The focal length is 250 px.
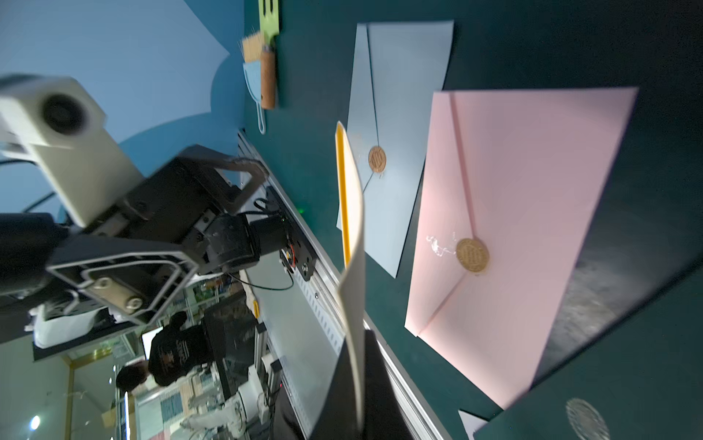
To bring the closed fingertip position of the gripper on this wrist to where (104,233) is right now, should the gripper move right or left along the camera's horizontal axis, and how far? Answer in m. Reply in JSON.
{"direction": "left", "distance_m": 0.147}

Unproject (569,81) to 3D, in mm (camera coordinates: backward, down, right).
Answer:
(-132, -62, 117)

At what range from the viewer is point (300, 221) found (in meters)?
0.44

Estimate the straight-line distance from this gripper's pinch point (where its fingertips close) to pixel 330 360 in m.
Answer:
0.40

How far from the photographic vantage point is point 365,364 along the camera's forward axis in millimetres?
79

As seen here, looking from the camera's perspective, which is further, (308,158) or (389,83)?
(308,158)

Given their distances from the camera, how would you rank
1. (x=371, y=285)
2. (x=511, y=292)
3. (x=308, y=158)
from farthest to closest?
(x=308, y=158) → (x=371, y=285) → (x=511, y=292)

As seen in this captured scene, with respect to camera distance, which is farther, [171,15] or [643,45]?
[171,15]

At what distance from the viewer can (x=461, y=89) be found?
177mm

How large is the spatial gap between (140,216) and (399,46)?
0.23 metres

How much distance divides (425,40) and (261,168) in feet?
0.53

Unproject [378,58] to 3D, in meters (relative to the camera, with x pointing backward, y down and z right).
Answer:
(-0.232, -0.129, 0.025)

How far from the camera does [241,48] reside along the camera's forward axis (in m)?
0.53

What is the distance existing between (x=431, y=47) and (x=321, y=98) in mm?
163

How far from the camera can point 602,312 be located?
138 mm

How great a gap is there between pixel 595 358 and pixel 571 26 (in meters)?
0.17

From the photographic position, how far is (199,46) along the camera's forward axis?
498mm

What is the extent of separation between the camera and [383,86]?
23.3 cm

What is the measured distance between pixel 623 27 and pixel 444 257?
16.2 cm

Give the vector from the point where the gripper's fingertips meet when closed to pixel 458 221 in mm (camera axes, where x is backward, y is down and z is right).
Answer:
(-102, -39, 85)

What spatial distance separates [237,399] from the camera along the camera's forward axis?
0.90 m

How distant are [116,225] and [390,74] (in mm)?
230

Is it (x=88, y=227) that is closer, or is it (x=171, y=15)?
(x=88, y=227)

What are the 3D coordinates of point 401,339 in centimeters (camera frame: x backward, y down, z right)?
(-27.9, 14.1, 5.6)

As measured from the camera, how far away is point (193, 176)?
0.674ft

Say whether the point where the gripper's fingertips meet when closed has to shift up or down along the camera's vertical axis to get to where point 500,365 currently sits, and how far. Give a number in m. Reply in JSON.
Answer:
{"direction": "down", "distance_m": 0.065}

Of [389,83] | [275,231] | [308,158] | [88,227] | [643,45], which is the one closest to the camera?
[643,45]
